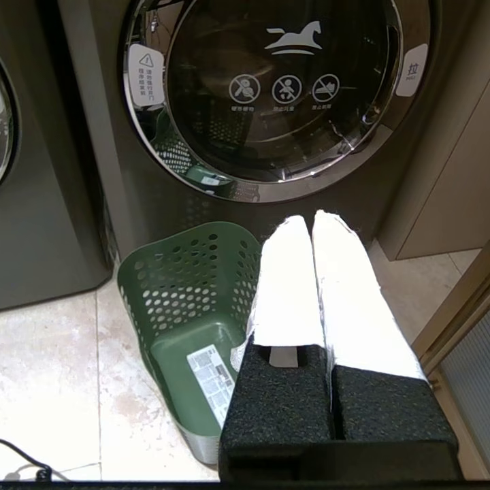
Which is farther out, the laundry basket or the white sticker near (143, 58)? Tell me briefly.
It would be the laundry basket.

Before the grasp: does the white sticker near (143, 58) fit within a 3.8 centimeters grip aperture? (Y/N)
N

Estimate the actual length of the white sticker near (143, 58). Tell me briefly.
It's about 9.1 centimeters long.

